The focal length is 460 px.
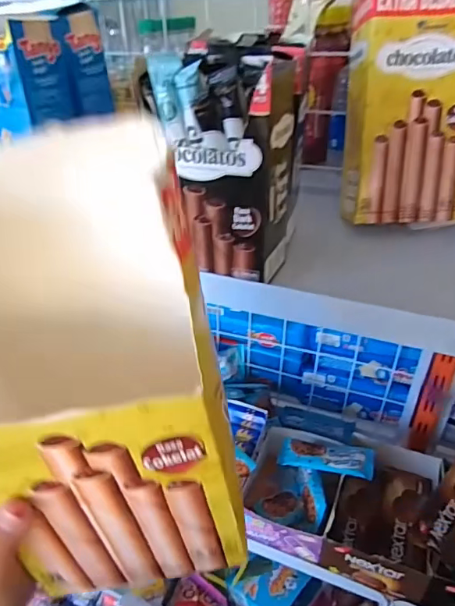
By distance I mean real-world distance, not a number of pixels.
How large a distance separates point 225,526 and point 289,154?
1.019 ft

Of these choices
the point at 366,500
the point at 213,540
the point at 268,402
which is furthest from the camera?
the point at 268,402

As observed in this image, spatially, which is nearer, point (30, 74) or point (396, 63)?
point (30, 74)

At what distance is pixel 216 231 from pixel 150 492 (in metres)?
0.245

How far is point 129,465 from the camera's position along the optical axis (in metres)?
0.187

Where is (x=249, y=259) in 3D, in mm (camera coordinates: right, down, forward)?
(18, -35, 400)

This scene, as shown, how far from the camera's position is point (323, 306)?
400 mm

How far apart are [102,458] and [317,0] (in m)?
0.562

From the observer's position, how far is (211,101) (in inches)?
13.18

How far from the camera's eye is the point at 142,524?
0.211 meters

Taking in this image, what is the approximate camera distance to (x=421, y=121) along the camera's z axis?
1.574 feet

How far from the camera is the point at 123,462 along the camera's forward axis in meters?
0.185

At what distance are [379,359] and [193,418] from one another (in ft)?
2.072

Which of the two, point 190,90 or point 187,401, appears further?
point 190,90

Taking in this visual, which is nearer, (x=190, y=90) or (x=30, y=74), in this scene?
(x=190, y=90)

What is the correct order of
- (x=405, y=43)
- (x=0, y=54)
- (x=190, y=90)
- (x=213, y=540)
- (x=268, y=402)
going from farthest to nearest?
(x=268, y=402), (x=405, y=43), (x=0, y=54), (x=190, y=90), (x=213, y=540)

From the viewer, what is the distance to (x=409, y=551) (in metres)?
0.561

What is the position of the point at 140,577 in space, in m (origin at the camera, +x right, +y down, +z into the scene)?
(-0.047, 0.148, 0.232)

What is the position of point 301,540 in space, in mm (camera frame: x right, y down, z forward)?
(95, 305, 561)

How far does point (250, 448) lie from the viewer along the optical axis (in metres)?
0.648

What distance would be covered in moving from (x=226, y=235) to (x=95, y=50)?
0.238m

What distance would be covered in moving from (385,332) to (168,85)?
254mm

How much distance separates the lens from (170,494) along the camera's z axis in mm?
200
